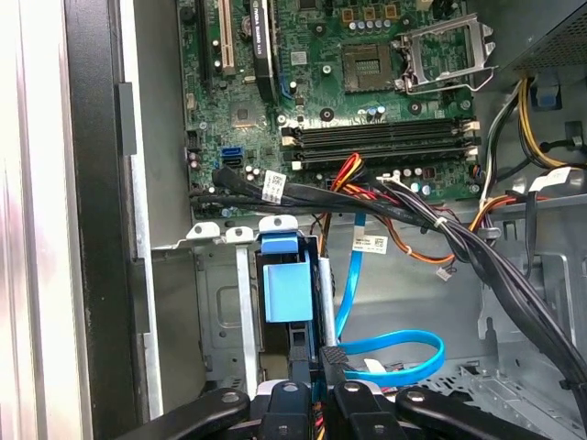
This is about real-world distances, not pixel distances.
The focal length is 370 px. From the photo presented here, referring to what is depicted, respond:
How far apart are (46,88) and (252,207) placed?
0.24 metres

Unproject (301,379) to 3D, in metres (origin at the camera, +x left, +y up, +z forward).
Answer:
(-0.003, -0.055, 0.128)

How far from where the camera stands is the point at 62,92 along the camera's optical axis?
330 mm

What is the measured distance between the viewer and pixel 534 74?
291mm

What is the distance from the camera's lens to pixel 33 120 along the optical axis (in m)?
0.33

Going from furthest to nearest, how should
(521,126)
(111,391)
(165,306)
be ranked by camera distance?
(521,126) > (165,306) > (111,391)

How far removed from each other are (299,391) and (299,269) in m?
0.06

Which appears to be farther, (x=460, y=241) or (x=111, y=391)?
(x=460, y=241)

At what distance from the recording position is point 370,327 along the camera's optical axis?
12.65 inches

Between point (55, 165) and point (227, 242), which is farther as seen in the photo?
point (55, 165)

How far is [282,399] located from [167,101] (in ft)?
0.76

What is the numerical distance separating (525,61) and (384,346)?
234 millimetres

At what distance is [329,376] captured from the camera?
12.8 cm

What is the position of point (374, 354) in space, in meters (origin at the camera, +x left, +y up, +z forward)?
(-0.073, -0.114, 0.318)

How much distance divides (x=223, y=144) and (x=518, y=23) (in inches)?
9.28

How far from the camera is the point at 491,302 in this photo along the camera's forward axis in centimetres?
26.1

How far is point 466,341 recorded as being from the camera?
319mm

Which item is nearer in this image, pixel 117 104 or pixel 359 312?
pixel 117 104

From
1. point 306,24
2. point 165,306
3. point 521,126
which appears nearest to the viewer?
point 165,306

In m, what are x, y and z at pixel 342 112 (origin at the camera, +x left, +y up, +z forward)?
(-0.044, 0.095, 0.309)

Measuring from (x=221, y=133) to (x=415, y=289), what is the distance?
0.22 metres

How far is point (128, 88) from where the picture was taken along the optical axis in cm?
15.6

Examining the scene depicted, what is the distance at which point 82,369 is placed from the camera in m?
0.32
